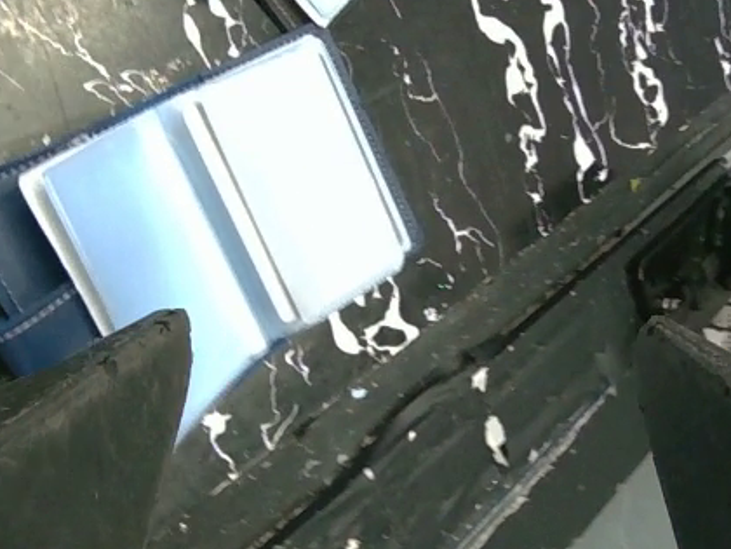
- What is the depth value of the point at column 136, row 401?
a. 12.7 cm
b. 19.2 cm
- a
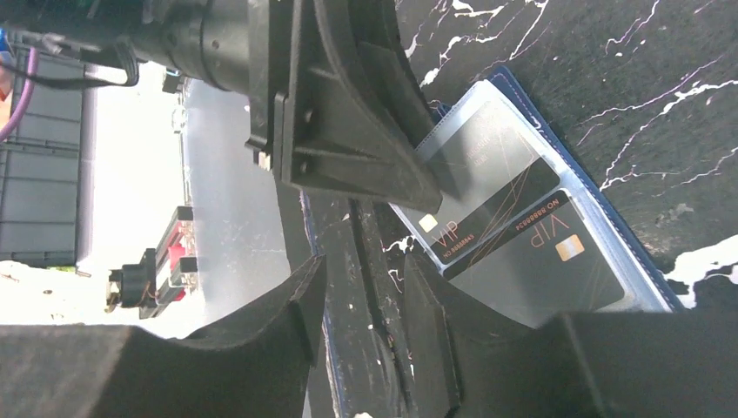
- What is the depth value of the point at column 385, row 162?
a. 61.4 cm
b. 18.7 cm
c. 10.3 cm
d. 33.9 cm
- b
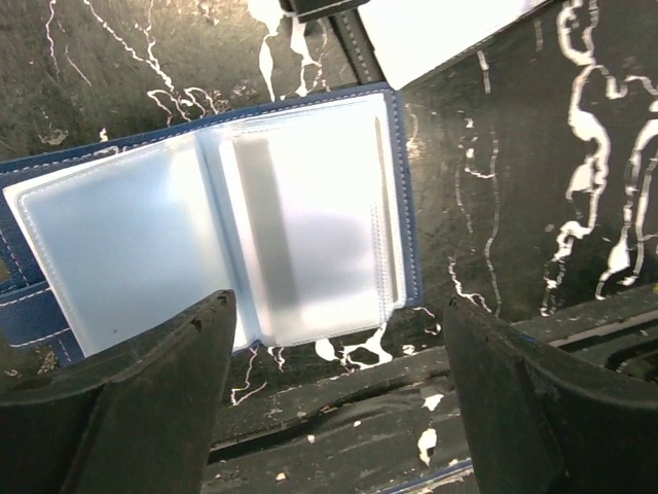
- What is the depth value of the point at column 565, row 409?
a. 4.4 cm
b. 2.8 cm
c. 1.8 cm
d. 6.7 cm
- d
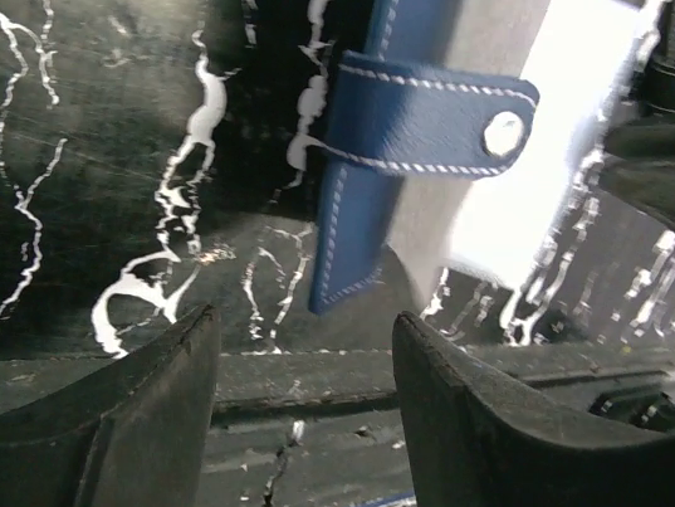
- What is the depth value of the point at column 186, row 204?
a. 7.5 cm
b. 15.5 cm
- b
